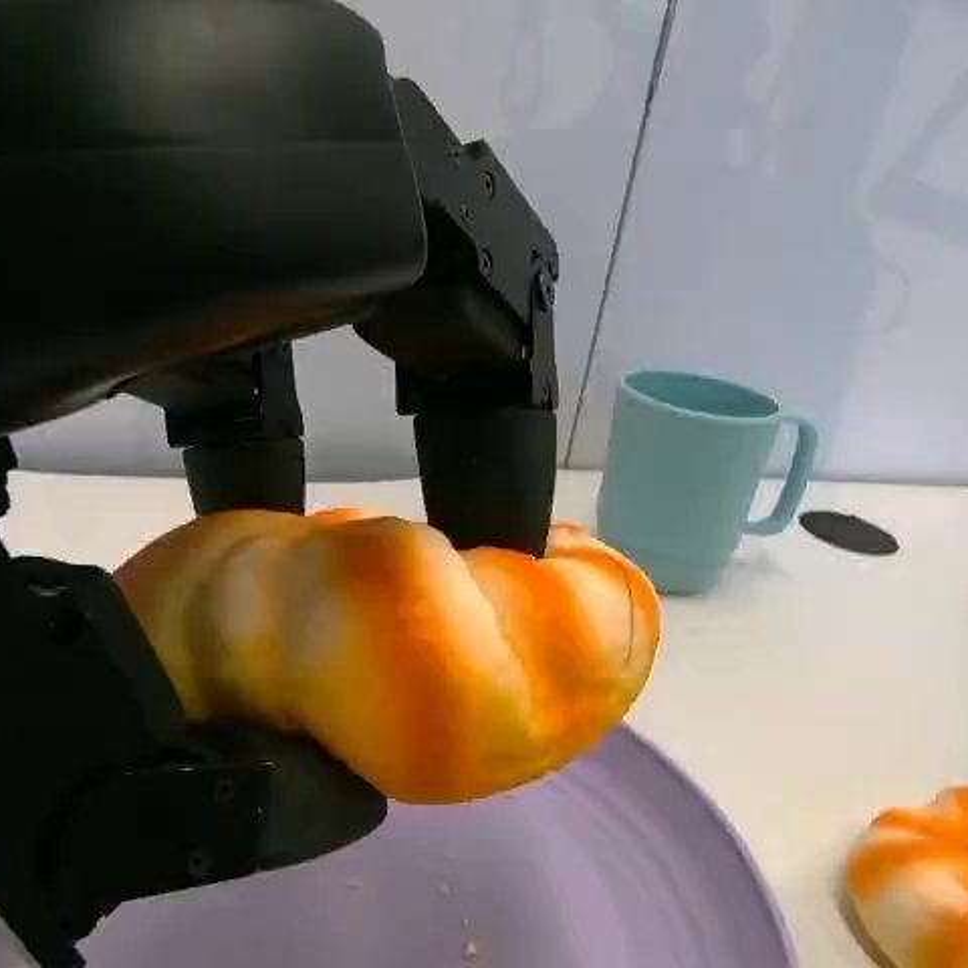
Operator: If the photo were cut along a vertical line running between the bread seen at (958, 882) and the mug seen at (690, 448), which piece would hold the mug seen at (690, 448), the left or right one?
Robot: left
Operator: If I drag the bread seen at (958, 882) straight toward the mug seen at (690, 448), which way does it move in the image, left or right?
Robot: left
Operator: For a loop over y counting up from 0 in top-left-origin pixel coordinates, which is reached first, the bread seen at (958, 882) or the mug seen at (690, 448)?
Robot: the mug
